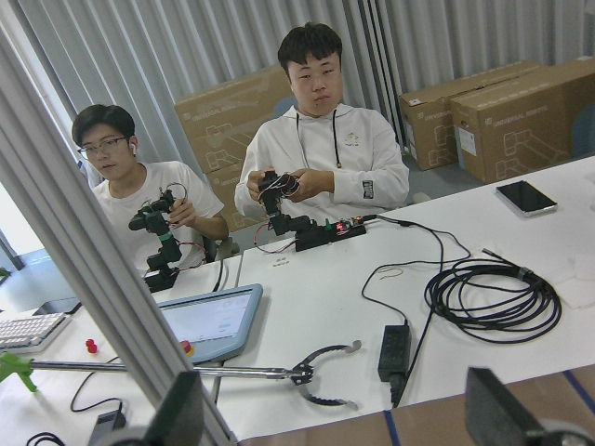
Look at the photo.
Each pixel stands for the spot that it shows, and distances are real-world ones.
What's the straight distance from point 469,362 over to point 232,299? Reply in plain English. roughly 52.6 cm
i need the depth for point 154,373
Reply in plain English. The depth is 50.6 cm.
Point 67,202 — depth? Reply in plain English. That's 40.8 cm.
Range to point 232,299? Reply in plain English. Approximately 100.0 cm.
